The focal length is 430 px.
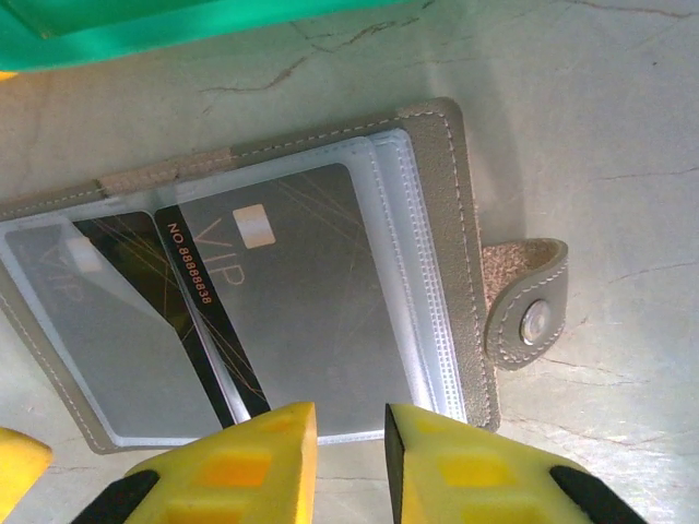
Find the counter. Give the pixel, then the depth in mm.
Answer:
(612, 131), 99 mm

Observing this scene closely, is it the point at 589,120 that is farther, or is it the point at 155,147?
the point at 155,147

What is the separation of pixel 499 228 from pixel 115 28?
3.75 inches

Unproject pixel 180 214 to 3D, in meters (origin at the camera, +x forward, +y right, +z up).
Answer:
(0.112, -0.043, 0.013)

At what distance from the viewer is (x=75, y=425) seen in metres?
0.18

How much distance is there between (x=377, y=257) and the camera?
0.11 meters

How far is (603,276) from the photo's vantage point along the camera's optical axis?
11.4 cm

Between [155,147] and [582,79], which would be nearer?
[582,79]

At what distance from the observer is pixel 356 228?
0.11 meters

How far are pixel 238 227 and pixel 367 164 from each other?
0.04 meters

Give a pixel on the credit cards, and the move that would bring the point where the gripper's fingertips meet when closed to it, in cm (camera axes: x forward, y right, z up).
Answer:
(306,306), offset (2.7, -1.2, 2.3)

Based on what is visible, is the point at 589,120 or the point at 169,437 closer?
the point at 589,120

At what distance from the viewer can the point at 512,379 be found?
13.2cm

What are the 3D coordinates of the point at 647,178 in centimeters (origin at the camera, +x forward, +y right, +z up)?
(10.2, 7.2, 2.0)

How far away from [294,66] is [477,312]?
0.264 feet

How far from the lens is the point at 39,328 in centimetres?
14.9

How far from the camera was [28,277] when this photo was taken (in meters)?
0.14

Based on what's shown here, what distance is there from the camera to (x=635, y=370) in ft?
0.41

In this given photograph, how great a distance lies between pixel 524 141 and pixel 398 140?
0.101ft

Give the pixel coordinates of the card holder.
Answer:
(459,273)
